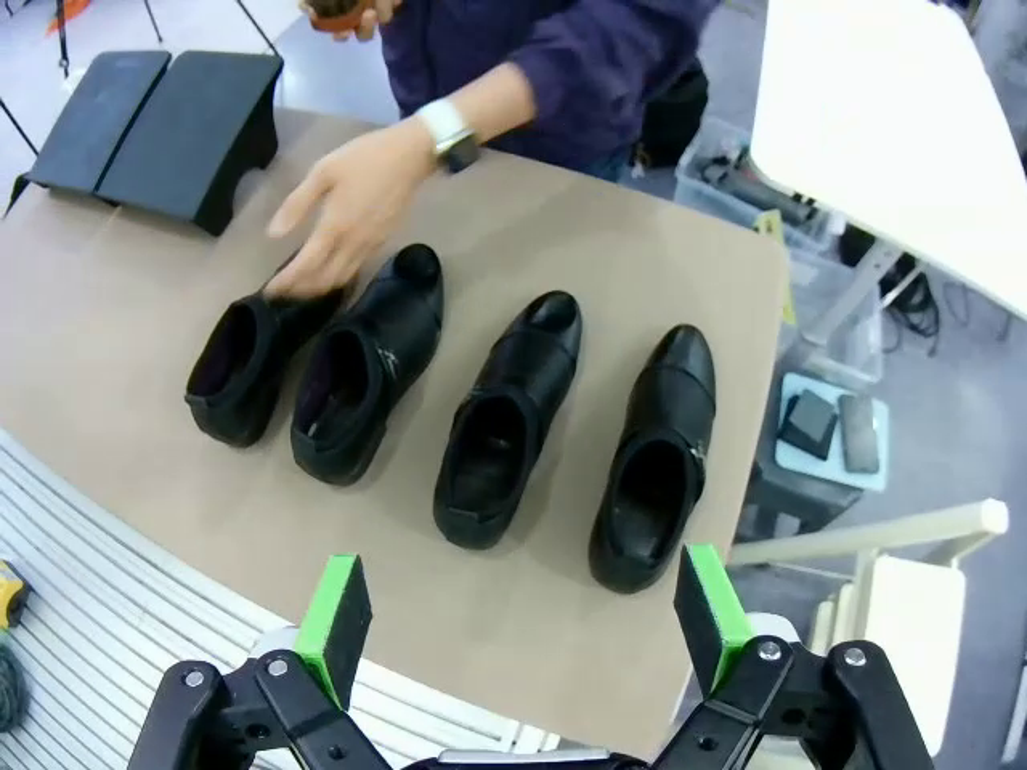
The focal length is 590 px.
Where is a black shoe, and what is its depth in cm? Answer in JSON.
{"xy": [501, 425], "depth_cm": 52.3}
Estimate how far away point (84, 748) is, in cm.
53.2
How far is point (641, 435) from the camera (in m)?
0.46
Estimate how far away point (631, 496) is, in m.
0.50
